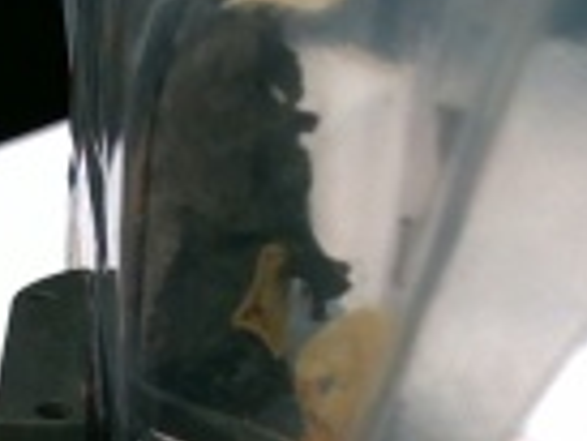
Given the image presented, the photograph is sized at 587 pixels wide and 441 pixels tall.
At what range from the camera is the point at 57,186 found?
0.50 metres

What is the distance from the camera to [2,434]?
7.5 cm

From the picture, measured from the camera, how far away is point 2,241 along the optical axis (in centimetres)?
44.8

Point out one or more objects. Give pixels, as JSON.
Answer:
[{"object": "bag", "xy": [297, 233]}]

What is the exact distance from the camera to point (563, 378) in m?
0.35
